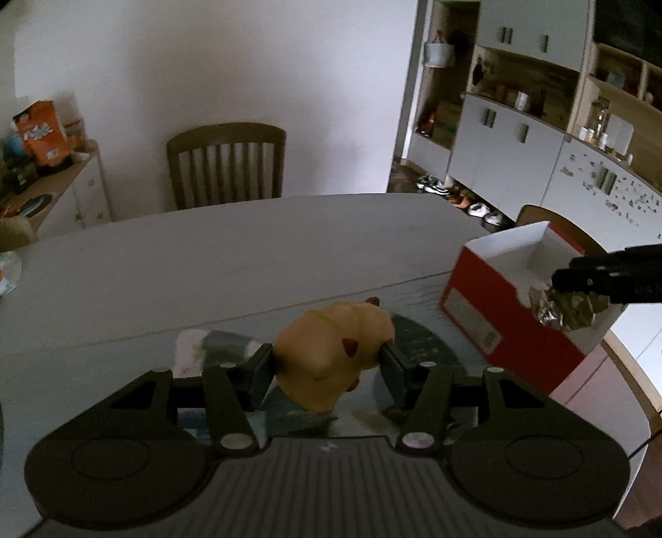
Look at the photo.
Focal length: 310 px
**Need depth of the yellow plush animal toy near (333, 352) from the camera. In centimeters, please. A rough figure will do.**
13

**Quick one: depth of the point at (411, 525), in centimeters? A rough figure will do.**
4

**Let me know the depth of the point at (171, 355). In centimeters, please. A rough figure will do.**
32

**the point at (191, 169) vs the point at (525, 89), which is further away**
point at (525, 89)

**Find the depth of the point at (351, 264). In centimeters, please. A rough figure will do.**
49

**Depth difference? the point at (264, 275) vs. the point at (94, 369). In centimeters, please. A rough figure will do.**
16

